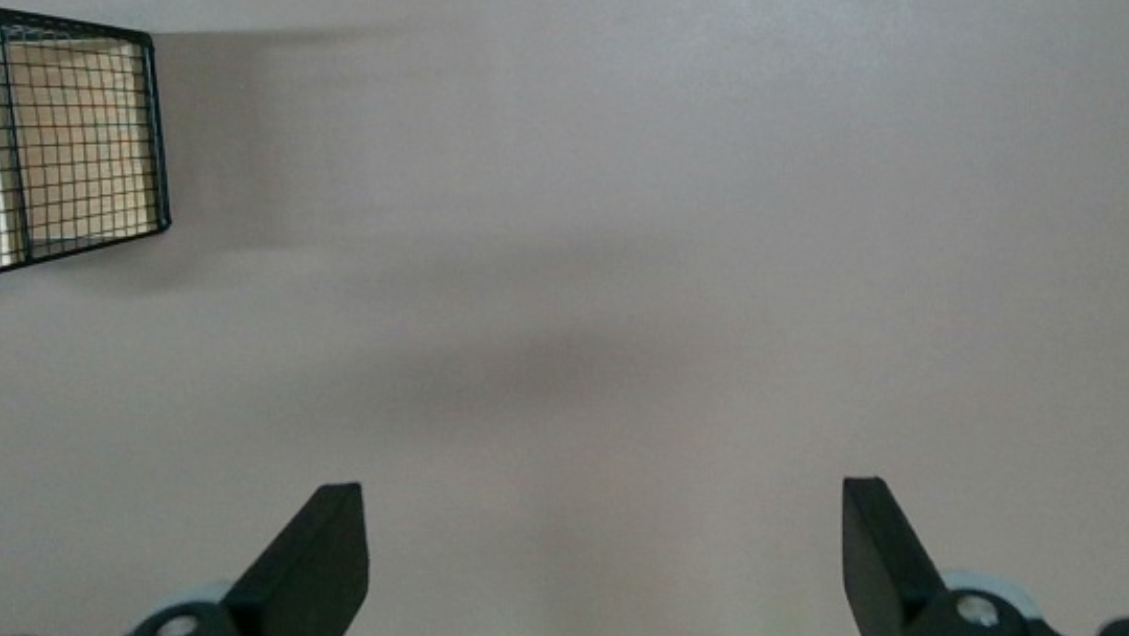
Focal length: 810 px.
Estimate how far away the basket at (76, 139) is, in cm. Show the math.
Real size ≈ 16.1 cm
Opposite edges: (77, 21), (77, 254)
Size in pixels = 254 - 21 = 233 px
Depth = focal length × real size / size in pixels = 810 × 16.1 / 233 = 56.0 cm
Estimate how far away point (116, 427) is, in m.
0.67
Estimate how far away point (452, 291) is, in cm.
65.2
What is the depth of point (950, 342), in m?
0.65
